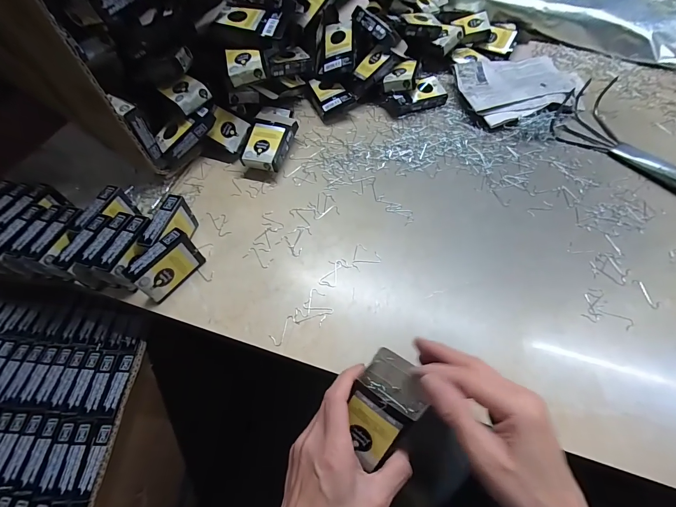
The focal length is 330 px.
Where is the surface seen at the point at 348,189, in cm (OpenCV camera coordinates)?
(1.5, -8.9, 45.9)

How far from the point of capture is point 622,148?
47.1 centimetres

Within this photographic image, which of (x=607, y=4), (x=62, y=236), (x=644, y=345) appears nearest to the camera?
(x=644, y=345)

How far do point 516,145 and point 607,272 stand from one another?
8.62 inches

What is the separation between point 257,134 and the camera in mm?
470

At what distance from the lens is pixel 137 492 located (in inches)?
15.75

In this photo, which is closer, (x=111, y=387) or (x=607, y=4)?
(x=111, y=387)

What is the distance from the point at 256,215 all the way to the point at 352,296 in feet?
0.572

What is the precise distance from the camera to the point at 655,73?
58.3 centimetres

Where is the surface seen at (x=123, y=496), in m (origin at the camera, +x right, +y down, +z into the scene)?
(-0.243, 0.275, 0.370)

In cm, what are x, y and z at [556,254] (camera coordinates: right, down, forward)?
(26.6, 0.1, 39.8)

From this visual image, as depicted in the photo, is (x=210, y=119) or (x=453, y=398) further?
(x=210, y=119)

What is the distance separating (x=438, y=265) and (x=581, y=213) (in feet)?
0.689

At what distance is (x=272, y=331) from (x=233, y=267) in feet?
0.325

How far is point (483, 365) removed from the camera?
253 mm

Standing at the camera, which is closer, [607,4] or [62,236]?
[62,236]

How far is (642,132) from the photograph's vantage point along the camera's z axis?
50.2 centimetres

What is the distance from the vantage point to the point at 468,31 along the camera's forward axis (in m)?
0.582

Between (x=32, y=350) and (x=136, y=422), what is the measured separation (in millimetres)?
163

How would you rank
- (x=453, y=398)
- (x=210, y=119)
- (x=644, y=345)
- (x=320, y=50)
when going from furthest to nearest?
(x=320, y=50)
(x=210, y=119)
(x=644, y=345)
(x=453, y=398)

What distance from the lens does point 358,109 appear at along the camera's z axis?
1.805 ft

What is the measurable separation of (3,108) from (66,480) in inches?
24.64

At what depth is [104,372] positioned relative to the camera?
393 mm
